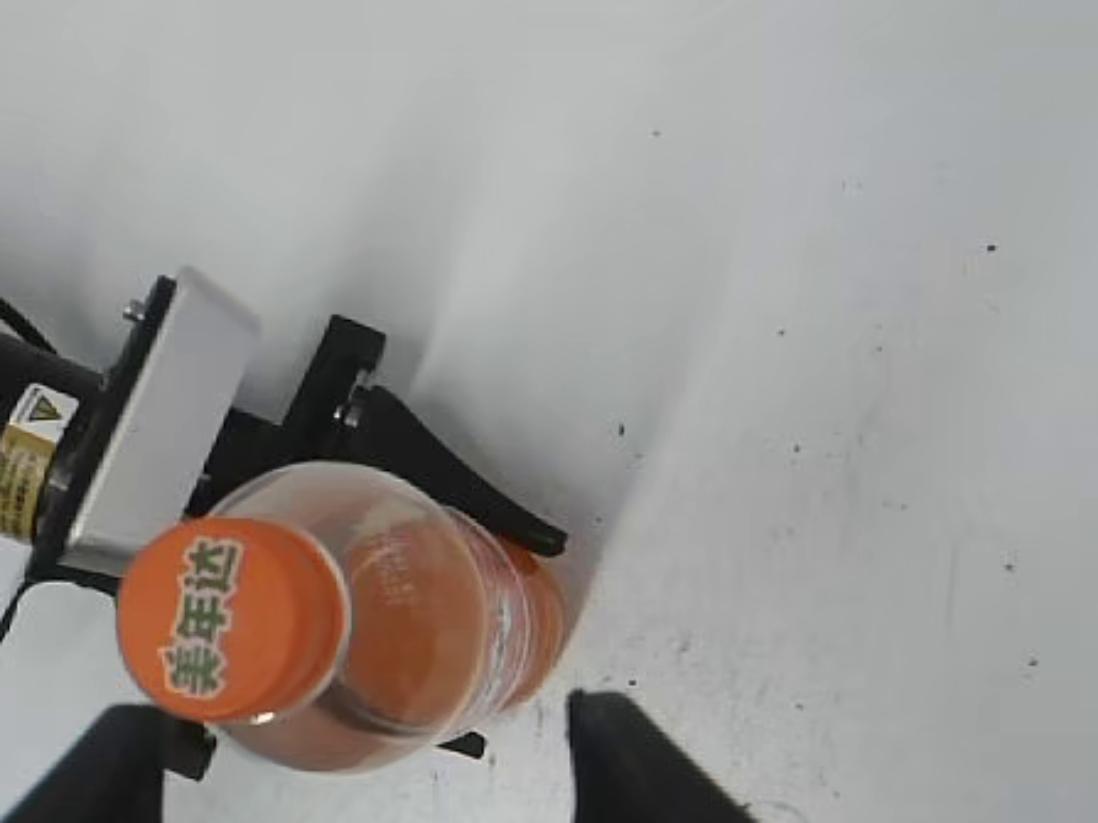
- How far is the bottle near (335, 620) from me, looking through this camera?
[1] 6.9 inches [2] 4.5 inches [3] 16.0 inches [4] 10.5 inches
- 1
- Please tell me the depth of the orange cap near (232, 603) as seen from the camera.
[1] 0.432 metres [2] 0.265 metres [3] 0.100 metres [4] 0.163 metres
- 4
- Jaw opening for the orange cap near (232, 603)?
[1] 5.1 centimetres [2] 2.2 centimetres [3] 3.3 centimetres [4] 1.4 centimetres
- 3
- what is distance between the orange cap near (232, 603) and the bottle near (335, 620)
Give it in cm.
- 1.8 centimetres
